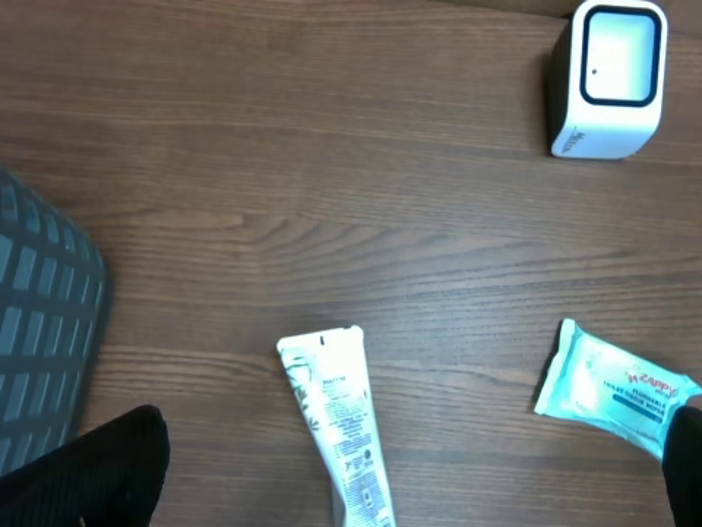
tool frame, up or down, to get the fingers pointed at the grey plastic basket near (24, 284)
down
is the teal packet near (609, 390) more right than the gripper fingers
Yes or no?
yes
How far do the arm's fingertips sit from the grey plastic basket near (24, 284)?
roughly 27.9 cm
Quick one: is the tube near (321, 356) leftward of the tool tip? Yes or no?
yes
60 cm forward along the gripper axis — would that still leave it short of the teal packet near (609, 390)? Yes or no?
no
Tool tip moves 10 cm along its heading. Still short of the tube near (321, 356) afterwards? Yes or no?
yes
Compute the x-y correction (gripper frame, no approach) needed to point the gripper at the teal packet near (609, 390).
right by 17.5 cm; down by 20.8 cm
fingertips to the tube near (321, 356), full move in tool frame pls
left by 7.1 cm; down by 16.4 cm; forward by 24.2 cm
